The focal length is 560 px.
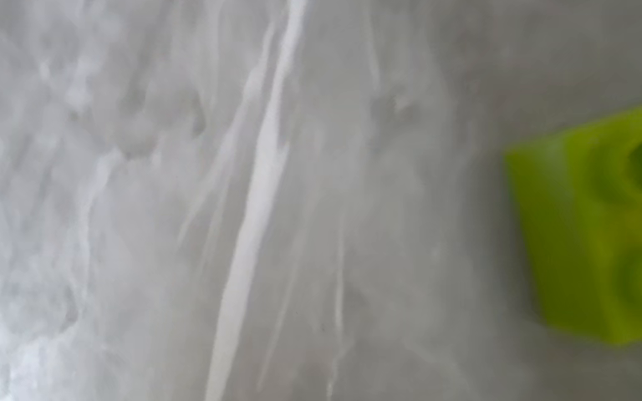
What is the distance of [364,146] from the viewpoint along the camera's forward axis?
0.356 feet

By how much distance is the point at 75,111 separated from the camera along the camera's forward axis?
9.8cm

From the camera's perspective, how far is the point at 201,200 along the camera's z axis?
10.2 cm

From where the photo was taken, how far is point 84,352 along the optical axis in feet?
0.317

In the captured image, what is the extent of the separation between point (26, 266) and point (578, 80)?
0.345 feet

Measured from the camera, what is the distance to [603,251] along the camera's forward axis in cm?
9.7

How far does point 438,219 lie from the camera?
111mm

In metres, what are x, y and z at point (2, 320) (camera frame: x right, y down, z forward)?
(-0.059, 0.021, 0.094)

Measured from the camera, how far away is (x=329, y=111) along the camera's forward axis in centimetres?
10.8

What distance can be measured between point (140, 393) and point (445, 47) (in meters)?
0.081

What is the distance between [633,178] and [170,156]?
0.074 metres

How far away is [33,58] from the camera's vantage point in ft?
0.319

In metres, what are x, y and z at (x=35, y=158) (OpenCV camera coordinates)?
(-0.052, -0.008, 0.096)

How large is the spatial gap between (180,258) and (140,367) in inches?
0.81

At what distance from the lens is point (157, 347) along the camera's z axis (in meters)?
0.100

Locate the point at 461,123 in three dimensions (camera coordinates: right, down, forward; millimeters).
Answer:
(24, -12, 112)

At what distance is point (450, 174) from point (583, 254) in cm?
2.5

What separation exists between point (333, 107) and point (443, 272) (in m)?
0.035
